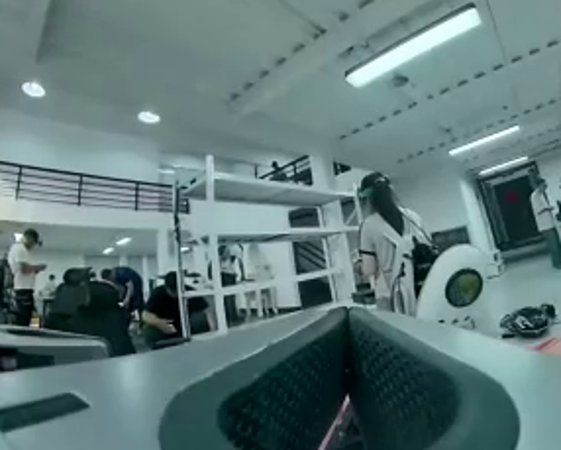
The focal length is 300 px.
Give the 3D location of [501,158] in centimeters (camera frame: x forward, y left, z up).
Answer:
(451.9, -417.3, 116.3)

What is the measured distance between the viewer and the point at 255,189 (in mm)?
2801

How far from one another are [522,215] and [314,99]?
4.85 meters

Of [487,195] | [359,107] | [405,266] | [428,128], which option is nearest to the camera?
[405,266]

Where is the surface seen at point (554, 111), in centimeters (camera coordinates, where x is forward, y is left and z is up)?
(346.1, -468.1, 183.4)

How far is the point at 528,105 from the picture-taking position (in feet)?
11.30

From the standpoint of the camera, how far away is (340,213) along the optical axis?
3937mm

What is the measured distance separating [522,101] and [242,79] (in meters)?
4.22

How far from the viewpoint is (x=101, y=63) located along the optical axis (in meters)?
2.34

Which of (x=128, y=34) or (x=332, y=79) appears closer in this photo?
(x=128, y=34)

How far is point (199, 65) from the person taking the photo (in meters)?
2.53

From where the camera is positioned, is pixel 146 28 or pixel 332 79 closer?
pixel 146 28

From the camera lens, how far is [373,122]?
12.737 ft

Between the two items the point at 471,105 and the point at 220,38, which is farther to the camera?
the point at 471,105

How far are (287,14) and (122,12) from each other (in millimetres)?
1266

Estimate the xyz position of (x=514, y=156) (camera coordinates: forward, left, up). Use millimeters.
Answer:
(4326, -4364, 1167)

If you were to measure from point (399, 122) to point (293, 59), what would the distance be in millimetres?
2237

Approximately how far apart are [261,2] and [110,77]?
5.479 ft

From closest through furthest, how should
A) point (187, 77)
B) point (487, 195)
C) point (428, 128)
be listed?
point (187, 77) < point (428, 128) < point (487, 195)

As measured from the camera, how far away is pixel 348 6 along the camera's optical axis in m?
1.86

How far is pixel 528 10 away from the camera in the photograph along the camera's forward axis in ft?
5.44

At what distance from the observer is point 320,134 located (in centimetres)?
420.3

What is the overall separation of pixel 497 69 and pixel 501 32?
729 millimetres
